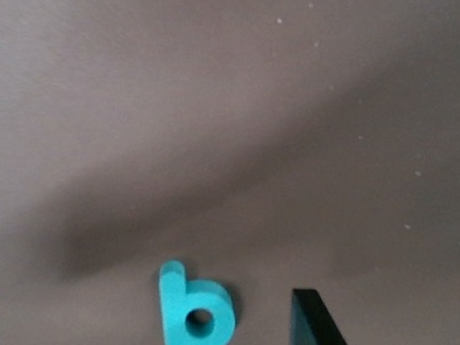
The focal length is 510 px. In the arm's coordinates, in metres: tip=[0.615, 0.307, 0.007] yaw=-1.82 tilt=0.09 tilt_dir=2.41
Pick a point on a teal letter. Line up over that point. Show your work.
Teal letter: pixel (194, 336)
Where the gripper would land: (151, 278)
Gap right in the image: about 0.015 m
Gap up in the image: about -0.018 m
Image right, in the arm's axes = (cos(yaw), sin(yaw)) = (cos(-1.82), sin(-1.82)) = (-0.247, -0.969)
Image up, in the arm's axes = (-sin(yaw), cos(yaw)) = (0.969, -0.247)
Move = gap right * image right + gap up * image up = 0.015 * (-0.247, -0.969) + (-0.018) * (0.969, -0.247) = (-0.021, -0.010) m
Target = tip + move = (0.615, 0.307) + (-0.021, -0.010) = (0.594, 0.297) m
Length of the move = sqrt((-0.021)^2 + (-0.010)^2) = 0.023 m
Already lined up (within 0.02 m)? 0.023 >= 0.02, so no
